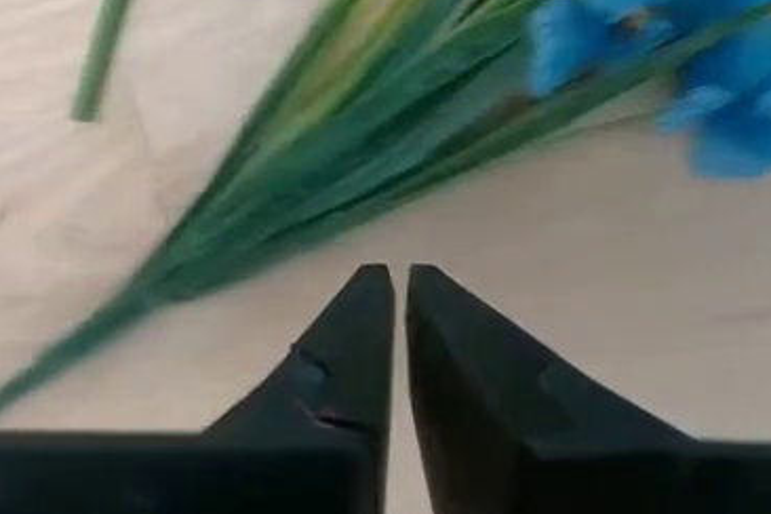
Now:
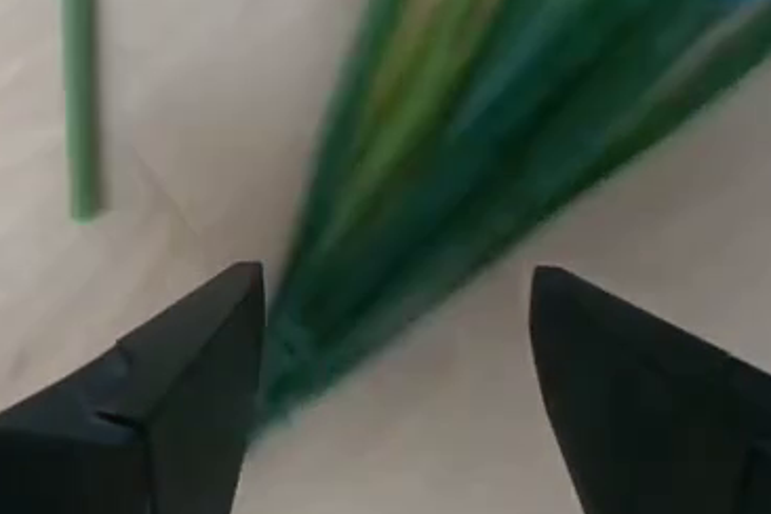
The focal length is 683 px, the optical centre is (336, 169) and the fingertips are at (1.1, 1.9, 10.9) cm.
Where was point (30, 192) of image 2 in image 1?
[46, 91]
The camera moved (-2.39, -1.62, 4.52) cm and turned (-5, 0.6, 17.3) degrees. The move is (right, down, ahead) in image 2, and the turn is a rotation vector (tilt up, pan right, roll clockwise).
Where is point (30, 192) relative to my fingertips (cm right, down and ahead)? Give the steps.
Same point in image 1: (46, 91)
Lens distortion: small
Without the rotation = (46, 91) rotated by (5, -0.6, -17.3) degrees = (16, 123)
Disparity in y = 123 - 192 = -69 px
Pixels from centre = 123 - 169 = -46 px
Depth = (focal length * move down - pixels from centre * move ahead) / disparity = (683 * (-1.62) - (-46) * 4.52) / (-69) = (-1106.46 - (-207.92)) / (-69) = -898.54 / (-69) = 13.0 cm
Right of the camera = (x - centre x) * depth / focal length = (30 - 336) * 13.0 / 683 = -5.8 cm
Down from the camera = (y - centre y) * depth / focal length = (192 - 169) * 13.0 / 683 = 0.4 cm
From the fingertips = (right, down, depth) - fingertips = (-5.8, 0.4, 13.0) - (1.1, 1.9, 10.9) = (-6.9, -1.5, 2.1) cm
Would closing now pinch that exact spot? no
